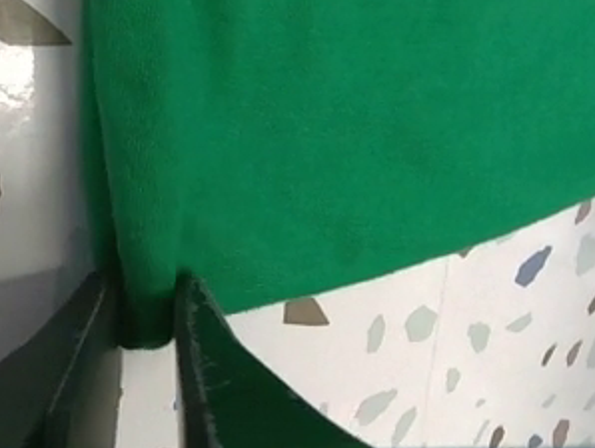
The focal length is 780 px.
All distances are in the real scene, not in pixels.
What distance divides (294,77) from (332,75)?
0.42 inches

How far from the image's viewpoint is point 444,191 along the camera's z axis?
206 millimetres

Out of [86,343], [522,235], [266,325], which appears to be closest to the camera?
[86,343]

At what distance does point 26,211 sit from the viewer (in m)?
0.132

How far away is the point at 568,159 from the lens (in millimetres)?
241

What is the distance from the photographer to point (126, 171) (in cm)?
13.6

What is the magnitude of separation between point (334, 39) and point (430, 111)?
1.55 inches

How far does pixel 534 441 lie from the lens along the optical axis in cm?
32.3

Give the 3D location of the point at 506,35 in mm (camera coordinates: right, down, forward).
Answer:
(52, -48, 201)

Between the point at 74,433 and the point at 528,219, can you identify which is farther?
the point at 528,219

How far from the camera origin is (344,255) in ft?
0.611

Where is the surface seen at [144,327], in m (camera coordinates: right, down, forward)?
(-0.030, 0.020, 0.150)

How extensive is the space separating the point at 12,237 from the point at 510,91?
0.448 ft

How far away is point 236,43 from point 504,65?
0.088 m

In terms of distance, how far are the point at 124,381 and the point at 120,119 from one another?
60 millimetres

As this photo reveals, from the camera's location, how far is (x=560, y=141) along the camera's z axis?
234 millimetres

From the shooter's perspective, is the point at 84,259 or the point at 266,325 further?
the point at 266,325

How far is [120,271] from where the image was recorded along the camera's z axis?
147 millimetres

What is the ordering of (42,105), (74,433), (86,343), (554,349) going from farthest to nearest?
(554,349) → (42,105) → (86,343) → (74,433)

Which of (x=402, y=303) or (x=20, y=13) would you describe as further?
(x=402, y=303)

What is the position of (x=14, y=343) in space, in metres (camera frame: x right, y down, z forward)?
(-0.052, 0.022, 0.140)

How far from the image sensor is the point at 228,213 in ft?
0.514

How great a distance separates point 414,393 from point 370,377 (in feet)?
0.085
